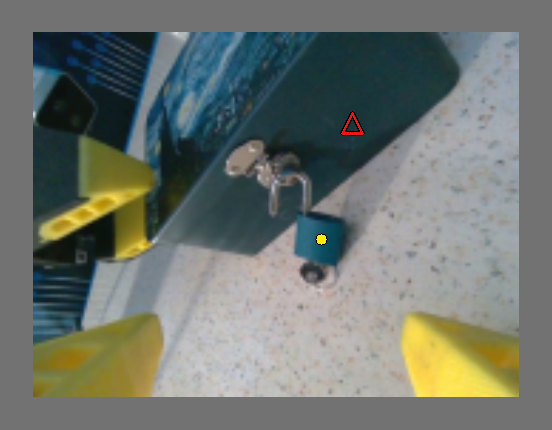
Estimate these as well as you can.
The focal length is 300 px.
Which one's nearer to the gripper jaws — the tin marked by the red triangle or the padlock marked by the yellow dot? The padlock.
